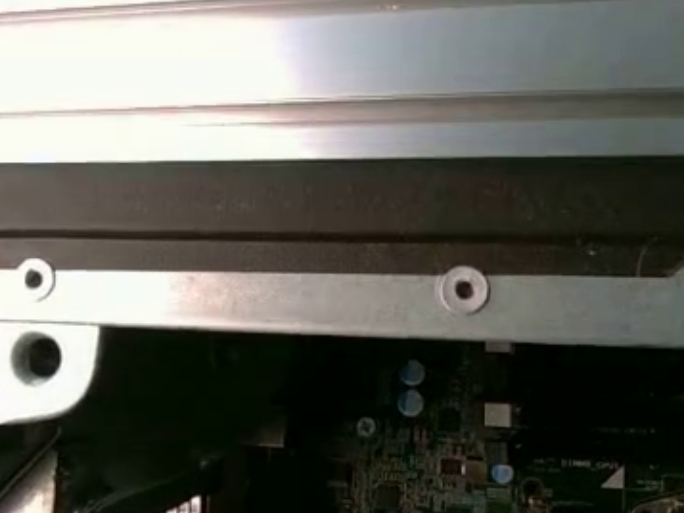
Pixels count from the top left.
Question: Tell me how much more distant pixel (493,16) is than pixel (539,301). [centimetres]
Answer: Depth difference is 17.2 centimeters.

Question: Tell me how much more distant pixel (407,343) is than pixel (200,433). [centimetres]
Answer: Depth difference is 6.6 centimeters.

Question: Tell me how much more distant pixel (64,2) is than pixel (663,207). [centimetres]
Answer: Depth difference is 22.5 centimeters.

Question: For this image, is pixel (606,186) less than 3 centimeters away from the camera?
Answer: No.

